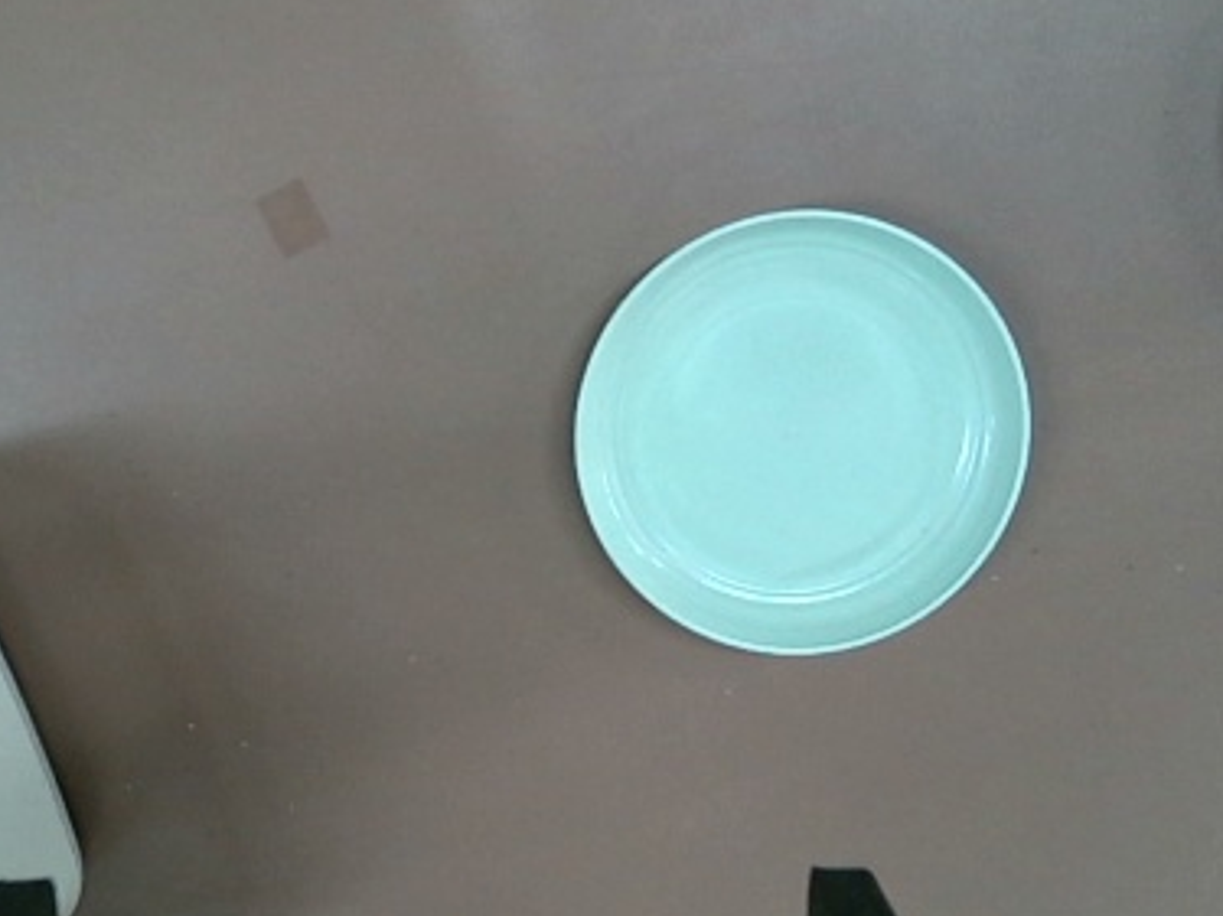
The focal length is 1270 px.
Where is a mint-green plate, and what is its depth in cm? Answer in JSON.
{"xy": [807, 428], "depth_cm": 57.1}
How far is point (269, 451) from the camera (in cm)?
59.2
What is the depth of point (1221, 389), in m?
0.57
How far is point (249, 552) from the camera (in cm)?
60.2
